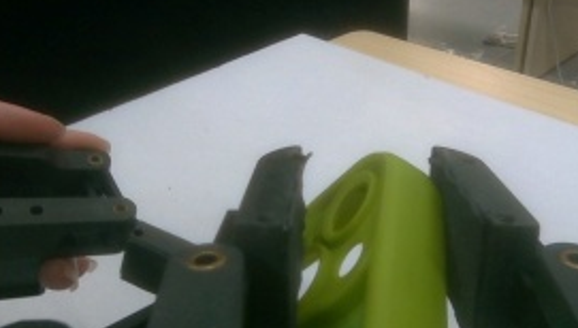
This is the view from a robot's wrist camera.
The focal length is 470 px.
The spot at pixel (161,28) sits 40 in from the camera.
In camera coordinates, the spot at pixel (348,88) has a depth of 18 in.
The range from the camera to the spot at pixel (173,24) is 41 in.
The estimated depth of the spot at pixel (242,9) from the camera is 47 in.
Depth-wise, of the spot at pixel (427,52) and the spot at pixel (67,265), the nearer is the spot at pixel (67,265).
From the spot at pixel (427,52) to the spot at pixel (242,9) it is 30 in.
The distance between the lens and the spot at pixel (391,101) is 16 in.
